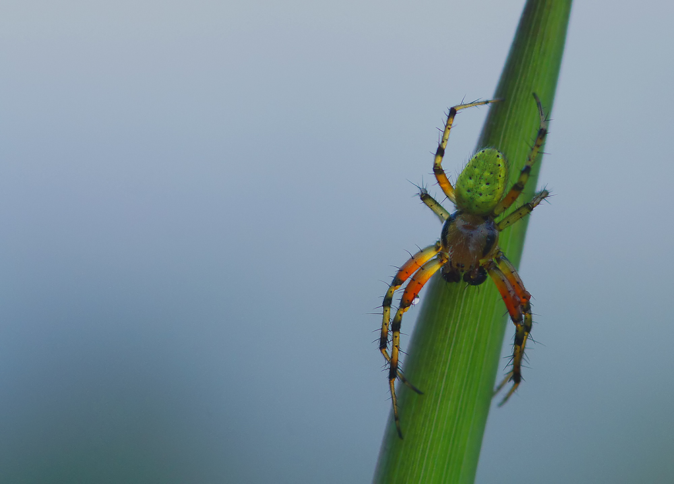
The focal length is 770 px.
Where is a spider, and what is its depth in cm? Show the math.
Position in the image: (468, 245)
Opposite edges: (400, 436), (535, 94)
Apparent size = √((535 - 400)² + (436 - 94)²) = 368 px
Physical size ≈ 1.3 cm
Distance from the camera = focal length × physical size / apparent size = 770 × 1.3 / 368 = 2.7 cm
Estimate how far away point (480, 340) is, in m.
0.02
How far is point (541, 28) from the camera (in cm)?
2.1
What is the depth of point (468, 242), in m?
0.03
